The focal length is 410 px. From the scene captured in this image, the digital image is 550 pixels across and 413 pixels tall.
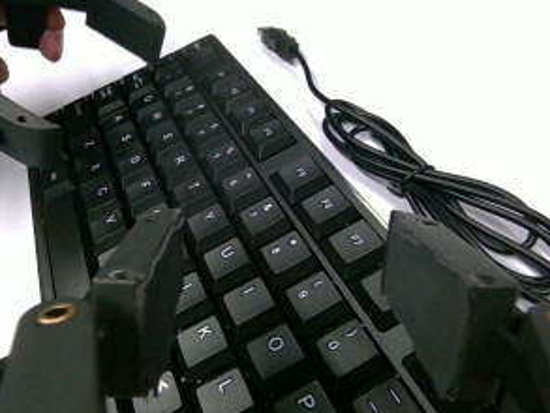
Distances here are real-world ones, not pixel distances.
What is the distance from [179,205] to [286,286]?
5.8cm

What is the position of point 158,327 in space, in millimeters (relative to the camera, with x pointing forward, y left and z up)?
(75, 22, -23)

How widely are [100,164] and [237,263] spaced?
96 mm

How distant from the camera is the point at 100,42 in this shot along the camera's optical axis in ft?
0.988

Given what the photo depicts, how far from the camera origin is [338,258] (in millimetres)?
138

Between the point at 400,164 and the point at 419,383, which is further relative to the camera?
the point at 400,164

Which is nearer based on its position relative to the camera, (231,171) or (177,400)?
(177,400)

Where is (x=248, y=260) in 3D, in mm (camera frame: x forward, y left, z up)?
(143, 9, -19)

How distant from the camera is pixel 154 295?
0.234 ft

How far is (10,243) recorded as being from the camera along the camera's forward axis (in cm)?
19.4

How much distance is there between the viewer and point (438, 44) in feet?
0.768

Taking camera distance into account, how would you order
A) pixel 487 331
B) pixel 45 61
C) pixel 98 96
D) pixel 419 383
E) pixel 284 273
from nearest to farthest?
pixel 487 331 < pixel 419 383 < pixel 284 273 < pixel 98 96 < pixel 45 61

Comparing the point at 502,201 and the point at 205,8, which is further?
the point at 205,8

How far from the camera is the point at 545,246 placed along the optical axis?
0.148 meters

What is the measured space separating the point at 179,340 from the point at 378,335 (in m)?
0.062

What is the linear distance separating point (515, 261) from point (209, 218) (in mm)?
111

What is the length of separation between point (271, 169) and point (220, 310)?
0.063 meters

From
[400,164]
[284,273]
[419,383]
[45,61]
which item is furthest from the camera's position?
[45,61]

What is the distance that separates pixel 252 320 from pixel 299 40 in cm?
19.5

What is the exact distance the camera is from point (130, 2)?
0.193 m

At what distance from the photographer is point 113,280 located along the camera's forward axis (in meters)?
0.066

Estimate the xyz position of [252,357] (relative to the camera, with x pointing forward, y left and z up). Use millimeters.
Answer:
(123, 7, -46)

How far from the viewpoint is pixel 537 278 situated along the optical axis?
14.2 centimetres
